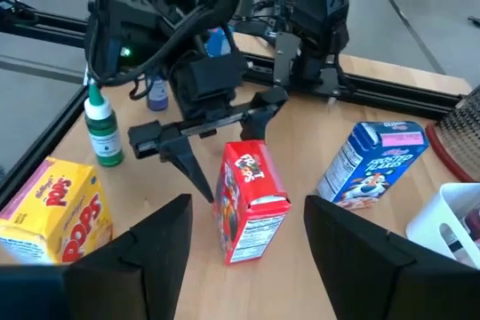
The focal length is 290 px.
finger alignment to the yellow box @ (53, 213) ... left by 12.9 centimetres / down by 5.1 centimetres
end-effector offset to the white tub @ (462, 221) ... right by 25.1 centimetres / down by 12.0 centimetres / forward by 17.4 centimetres
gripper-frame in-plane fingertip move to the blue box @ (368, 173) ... right by 15.3 centimetres / down by 7.6 centimetres
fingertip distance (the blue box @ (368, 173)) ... 26.7 centimetres
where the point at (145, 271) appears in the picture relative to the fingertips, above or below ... below
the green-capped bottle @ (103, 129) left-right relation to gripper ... left
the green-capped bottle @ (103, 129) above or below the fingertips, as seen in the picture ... above
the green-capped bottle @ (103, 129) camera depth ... 33.3 centimetres
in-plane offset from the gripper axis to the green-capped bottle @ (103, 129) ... left by 15.0 centimetres / down by 3.0 centimetres
